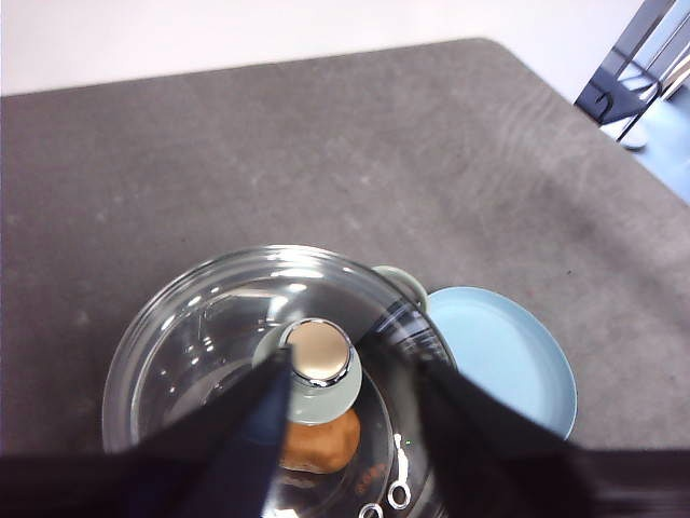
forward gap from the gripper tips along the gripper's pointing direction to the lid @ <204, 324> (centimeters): 20
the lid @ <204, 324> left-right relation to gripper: left
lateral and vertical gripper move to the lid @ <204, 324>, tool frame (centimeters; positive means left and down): (11, 10)
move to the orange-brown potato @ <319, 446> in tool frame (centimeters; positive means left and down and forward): (2, 16, 15)
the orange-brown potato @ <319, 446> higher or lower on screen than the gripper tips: lower
